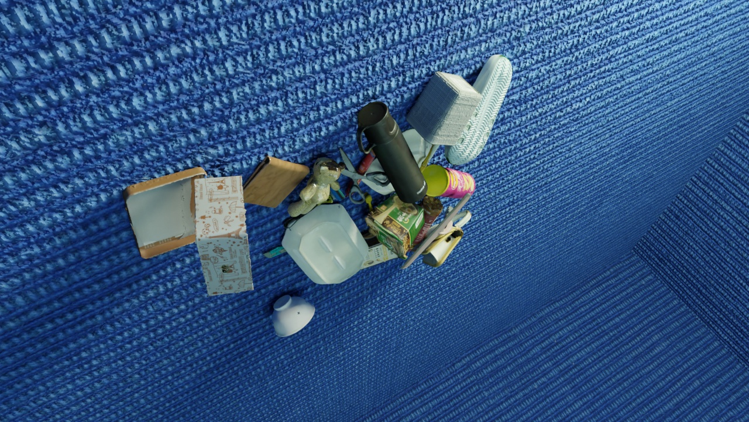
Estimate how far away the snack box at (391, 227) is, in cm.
125.9
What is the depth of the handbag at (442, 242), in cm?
145.9
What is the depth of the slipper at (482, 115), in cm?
112.3
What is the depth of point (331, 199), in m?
1.106
